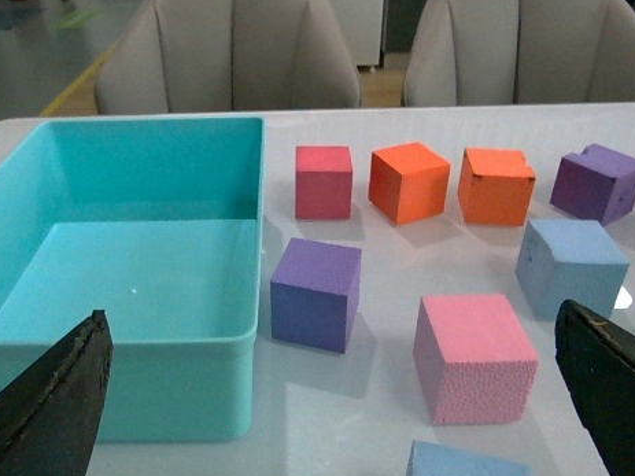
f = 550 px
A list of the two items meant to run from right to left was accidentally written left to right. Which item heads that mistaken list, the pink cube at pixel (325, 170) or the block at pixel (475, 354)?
the pink cube
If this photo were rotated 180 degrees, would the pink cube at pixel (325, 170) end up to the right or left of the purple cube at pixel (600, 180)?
right
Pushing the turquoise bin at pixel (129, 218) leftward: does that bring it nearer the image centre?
no
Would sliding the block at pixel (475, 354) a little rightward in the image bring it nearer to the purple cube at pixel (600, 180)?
yes
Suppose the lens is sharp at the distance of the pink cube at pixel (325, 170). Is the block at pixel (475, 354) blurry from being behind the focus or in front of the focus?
in front of the focus
